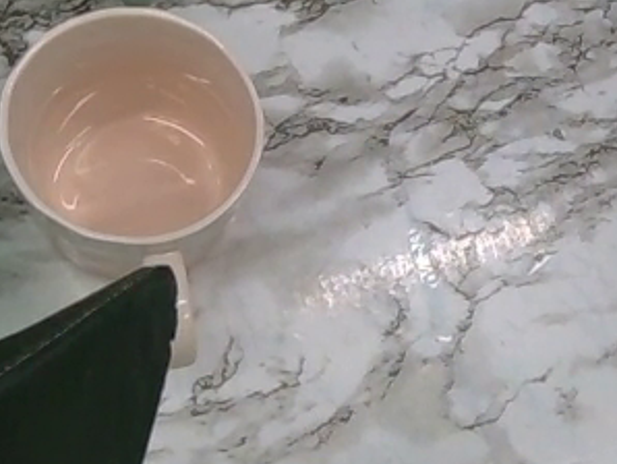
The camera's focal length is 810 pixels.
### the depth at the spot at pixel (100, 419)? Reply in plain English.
The spot at pixel (100, 419) sits 12 cm from the camera.

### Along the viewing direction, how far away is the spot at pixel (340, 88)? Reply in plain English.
The spot at pixel (340, 88) sits 41 cm from the camera.

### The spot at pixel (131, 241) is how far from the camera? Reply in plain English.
Along the camera's viewing axis, the spot at pixel (131, 241) is 28 cm out.

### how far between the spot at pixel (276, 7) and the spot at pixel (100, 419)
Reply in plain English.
The spot at pixel (276, 7) and the spot at pixel (100, 419) sit about 32 cm from each other.

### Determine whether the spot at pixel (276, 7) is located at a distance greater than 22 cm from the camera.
yes

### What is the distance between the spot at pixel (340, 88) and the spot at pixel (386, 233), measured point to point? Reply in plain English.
The distance separating the spot at pixel (340, 88) and the spot at pixel (386, 233) is roughly 8 cm.

